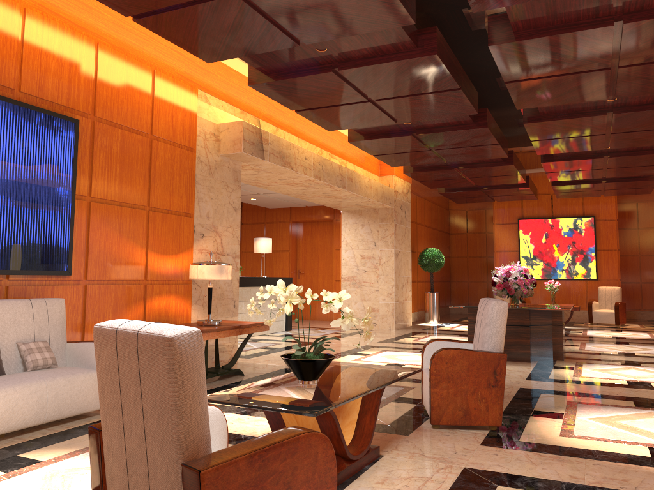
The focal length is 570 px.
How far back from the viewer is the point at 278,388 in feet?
10.6

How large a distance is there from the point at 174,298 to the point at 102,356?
4620 mm

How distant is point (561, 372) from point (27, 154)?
6.24 m

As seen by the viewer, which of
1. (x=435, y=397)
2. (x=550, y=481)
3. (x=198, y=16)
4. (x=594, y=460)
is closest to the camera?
(x=550, y=481)

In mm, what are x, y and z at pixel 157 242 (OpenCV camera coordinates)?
(-1878, 226, 6268)

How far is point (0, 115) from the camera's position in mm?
4593

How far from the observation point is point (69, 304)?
5.19m

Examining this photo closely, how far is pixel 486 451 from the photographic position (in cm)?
369

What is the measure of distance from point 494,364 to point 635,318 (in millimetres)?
14821

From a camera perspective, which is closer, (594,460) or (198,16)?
(594,460)

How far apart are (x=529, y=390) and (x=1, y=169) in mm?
5299

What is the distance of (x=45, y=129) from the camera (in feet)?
16.3

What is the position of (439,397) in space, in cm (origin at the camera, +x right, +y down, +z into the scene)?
(84, 131, 421)

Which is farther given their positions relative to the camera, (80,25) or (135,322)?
(80,25)

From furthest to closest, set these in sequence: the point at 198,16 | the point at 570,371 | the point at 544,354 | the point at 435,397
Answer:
1. the point at 544,354
2. the point at 570,371
3. the point at 198,16
4. the point at 435,397

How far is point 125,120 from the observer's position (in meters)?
5.90

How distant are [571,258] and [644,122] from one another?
328 inches

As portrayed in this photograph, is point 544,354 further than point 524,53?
Yes

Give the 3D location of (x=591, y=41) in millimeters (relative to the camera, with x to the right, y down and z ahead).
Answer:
(2404, -1646, 5151)

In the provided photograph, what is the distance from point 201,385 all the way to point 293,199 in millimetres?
11333

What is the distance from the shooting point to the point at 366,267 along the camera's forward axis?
42.6 feet

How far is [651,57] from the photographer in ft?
18.0

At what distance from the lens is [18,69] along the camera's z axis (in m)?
4.83
